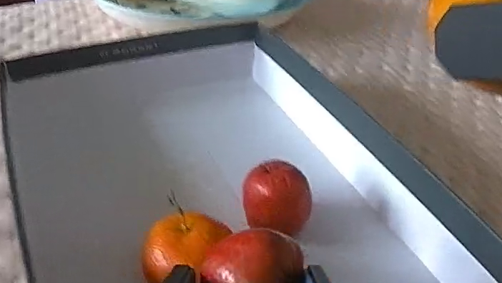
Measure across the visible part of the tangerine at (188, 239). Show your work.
True size ≈ 3.6 cm
Edge pixels: (141, 263), (223, 222)
Size in pixels = √((223 - 141)² + (263 - 222)²) = 92 px
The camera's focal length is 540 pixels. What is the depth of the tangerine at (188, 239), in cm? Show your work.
Depth = focal length × true size / size in pixels = 540 × 3.6 / 92 = 21.1 cm
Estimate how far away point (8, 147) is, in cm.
22.3
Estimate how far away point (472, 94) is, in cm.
39.1
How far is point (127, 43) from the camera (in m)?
0.32
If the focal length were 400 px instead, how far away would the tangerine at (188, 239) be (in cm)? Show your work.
Depth = focal length × true size / size in pixels = 400 × 3.6 / 92 = 15.7 cm
